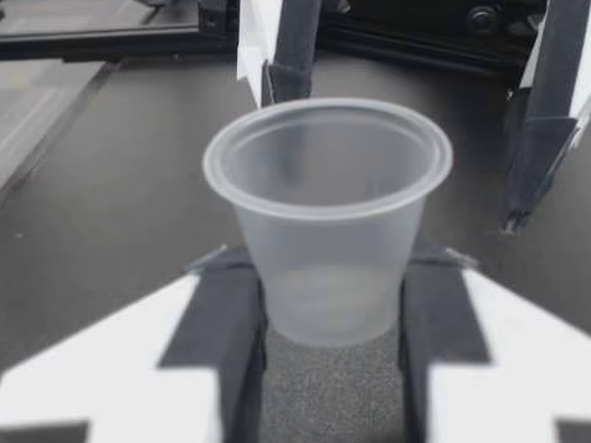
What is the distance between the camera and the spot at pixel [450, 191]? The depth is 45.7 centimeters.
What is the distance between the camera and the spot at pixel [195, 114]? The depth is 58.7 centimeters.
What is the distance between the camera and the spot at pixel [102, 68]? The depth is 69.1 centimeters.
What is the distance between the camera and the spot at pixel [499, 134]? The depth is 50.9 centimeters.
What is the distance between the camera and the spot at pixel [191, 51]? The depth is 69.2 centimeters.
